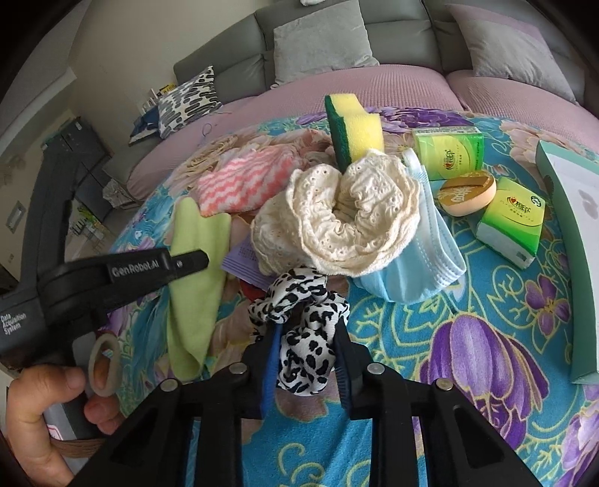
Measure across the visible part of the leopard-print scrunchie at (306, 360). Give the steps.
True span ≈ 5.5 cm
Edge pixels: (284, 273), (327, 380)
Span in the image = √((327 - 284)² + (380 - 273)²) = 115 px
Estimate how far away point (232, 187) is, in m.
0.235
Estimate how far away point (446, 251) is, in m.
0.098
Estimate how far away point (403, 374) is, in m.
0.108
